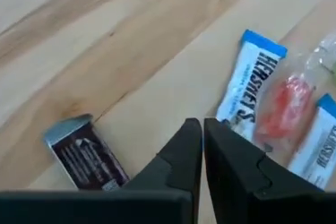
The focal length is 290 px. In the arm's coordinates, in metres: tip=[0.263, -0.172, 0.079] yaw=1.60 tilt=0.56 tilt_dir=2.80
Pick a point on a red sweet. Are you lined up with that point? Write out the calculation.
Red sweet: at (286, 106)
Where the gripper would land: (163, 129)
Gap right in the image ≈ 0.084 m
Gap up in the image ≈ 0.016 m
Image right, in the arm's axes = (cos(yaw), sin(yaw)) = (cos(1.60), sin(1.60)) = (-0.029, 1.000)
Image up, in the arm's axes = (-sin(yaw), cos(yaw)) = (-1.000, -0.029)
Move = gap right · image right + gap up · image up = 0.084 · (-0.029, 1.000) + 0.016 · (-1.000, -0.029) = (-0.018, 0.084) m
New position = tip + move = (0.263, -0.172) + (-0.018, 0.084) = (0.245, -0.088) m
Distance to move = √((-0.018)² + 0.084²) = 0.086 m
Lined up (within 0.02 m)? 0.086 ≥ 0.02, so no
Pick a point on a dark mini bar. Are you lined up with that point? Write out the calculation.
Dark mini bar: at (84, 154)
Where the gripper would land: (163, 129)
Gap right in the image ≈ -0.049 m
Gap up in the image ≈ -0.015 m
Image right, in the arm's axes = (cos(yaw), sin(yaw)) = (cos(1.60), sin(1.60)) = (-0.029, 1.000)
Image up, in the arm's axes = (-sin(yaw), cos(yaw)) = (-1.000, -0.029)
Move = gap right · image right + gap up · image up = -0.049 · (-0.029, 1.000) + (-0.015) · (-1.000, -0.029) = (0.016, -0.049) m
New position = tip + move = (0.263, -0.172) + (0.016, -0.049) = (0.279, -0.221) m
Distance to move = √(0.016² + (-0.049)²) = 0.052 m
Lined up (within 0.02 m)? 0.052 ≥ 0.02, so no
